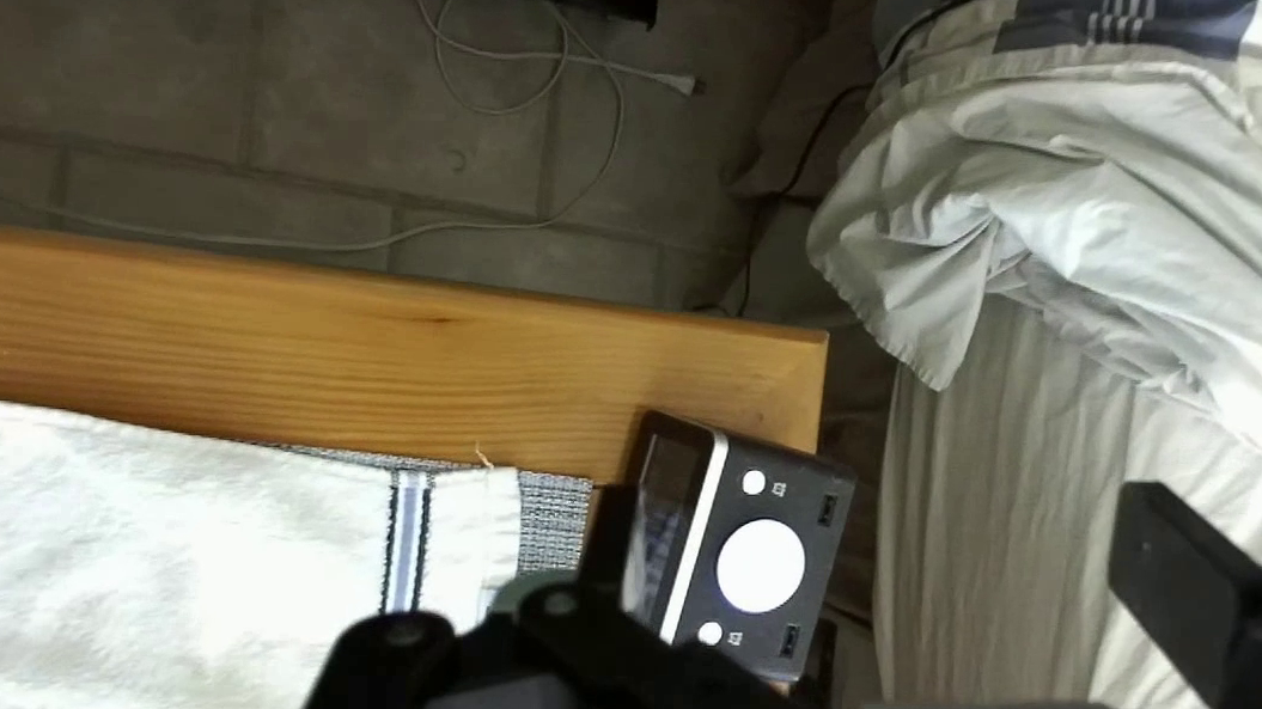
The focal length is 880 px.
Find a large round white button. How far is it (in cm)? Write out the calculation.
Position in the image: (761, 567)
Opposite edges: (727, 600), (794, 532)
Span in the image = sqrt((794 - 727)^2 + (600 - 532)^2) = 95 px
Real span ≈ 3.9 cm
Distance from the camera = focal length * real span / span in the image = 880 * 3.9 / 95 = 36.1 cm
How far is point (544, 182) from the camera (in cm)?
101.9
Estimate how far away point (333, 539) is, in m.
0.360
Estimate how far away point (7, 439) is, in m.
0.324
